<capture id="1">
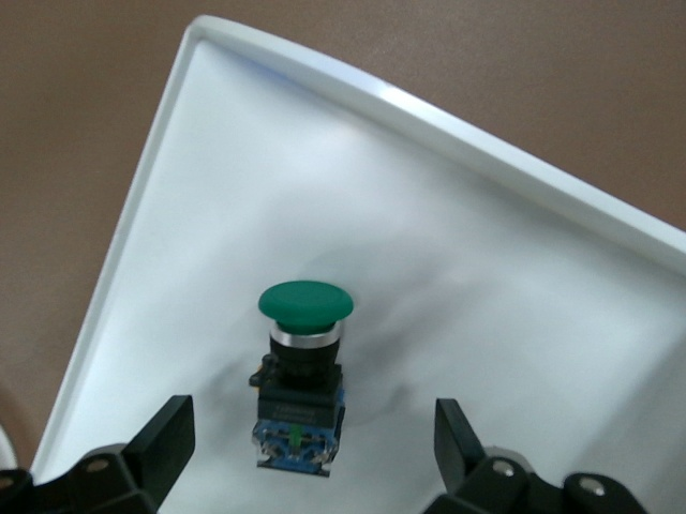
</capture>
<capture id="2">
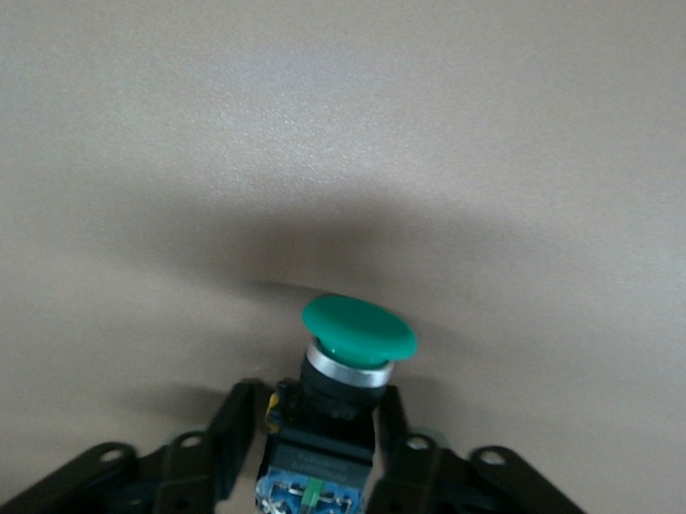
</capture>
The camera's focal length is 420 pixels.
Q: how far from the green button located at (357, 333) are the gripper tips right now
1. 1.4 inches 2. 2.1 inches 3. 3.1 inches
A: 2
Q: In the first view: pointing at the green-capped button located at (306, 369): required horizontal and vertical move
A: 0.2 inches left, 0.5 inches up.
